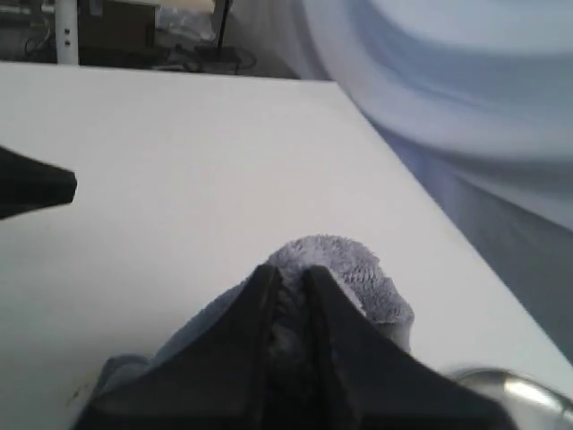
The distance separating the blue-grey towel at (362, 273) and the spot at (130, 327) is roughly 35.7 cm.
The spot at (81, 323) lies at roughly 42.1 cm from the camera.
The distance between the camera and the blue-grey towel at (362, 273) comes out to 13.8 cm.
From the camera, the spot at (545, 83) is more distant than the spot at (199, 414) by 97.0 cm.
